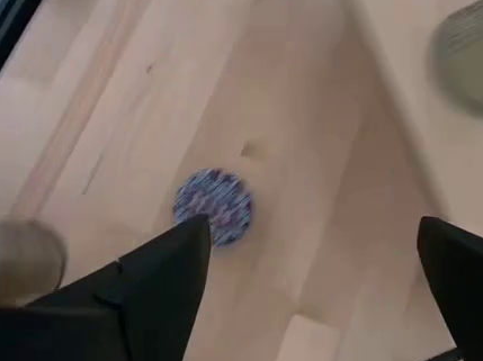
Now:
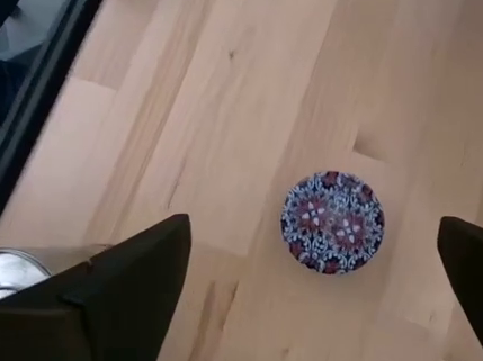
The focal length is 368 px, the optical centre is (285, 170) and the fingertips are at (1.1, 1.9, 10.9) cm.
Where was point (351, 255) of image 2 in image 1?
[225, 233]
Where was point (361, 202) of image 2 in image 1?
[236, 193]
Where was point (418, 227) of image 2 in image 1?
[286, 217]
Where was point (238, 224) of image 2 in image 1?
[144, 206]
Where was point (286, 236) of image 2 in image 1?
[177, 216]
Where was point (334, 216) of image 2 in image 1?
[215, 203]
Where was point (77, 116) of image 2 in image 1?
[7, 109]
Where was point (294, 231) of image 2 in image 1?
[183, 212]
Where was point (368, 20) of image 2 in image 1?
[262, 53]
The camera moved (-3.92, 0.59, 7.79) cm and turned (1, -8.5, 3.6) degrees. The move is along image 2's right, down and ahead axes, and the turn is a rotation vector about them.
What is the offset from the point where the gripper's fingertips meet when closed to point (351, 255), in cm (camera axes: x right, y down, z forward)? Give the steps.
Same point in image 1: (225, 233)
Lens distortion: small
Without the rotation = (225, 233) rotated by (-1, 8.5, -3.6) degrees = (284, 241)
Disparity in x = 284 - 351 = -67 px
Pixels from centre = 284 - 285 = -1 px
Depth = (focal length * move right - pixels from centre * move ahead) / disparity = (368 * (-3.92) - (-1) * 7.79) / (-67) = (-1442.56 - (-7.79)) / (-67) = -1434.77 / (-67) = 21.4 cm
Right of the camera = (x - centre x) * depth / focal length = (351 - 285) * 21.4 / 368 = 3.8 cm
Down from the camera = (y - centre y) * depth / focal length = (255 - 170) * 21.4 / 368 = 4.9 cm
Offset = (right, down, depth) - fingertips = (3.8, 4.9, 21.4) - (1.1, 1.9, 10.9) = (2.7, 3.0, 10.5) cm
Would closing now pinch that exact spot? no
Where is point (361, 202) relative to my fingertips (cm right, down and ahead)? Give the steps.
Same point in image 1: (236, 193)
Lens distortion: small
Without the rotation = (236, 193) rotated by (-1, 8.5, -3.6) degrees = (293, 201)
Disparity in x = 293 - 361 = -68 px
Pixels from centre = 293 - 285 = 8 px
Depth = (focal length * move right - pixels from centre * move ahead) / disparity = (368 * (-3.92) - 8 * 7.79) / (-68) = (-1442.56 - 62.32) / (-68) = -1504.88 / (-68) = 22.1 cm
Right of the camera = (x - centre x) * depth / focal length = (361 - 285) * 22.1 / 368 = 4.6 cm
Down from the camera = (y - centre y) * depth / focal length = (202 - 170) * 22.1 / 368 = 1.9 cm
Offset = (right, down, depth) - fingertips = (4.6, 1.9, 22.1) - (1.1, 1.9, 10.9) = (3.5, 0.0, 11.2) cm
Would closing now pinch that exact spot? no
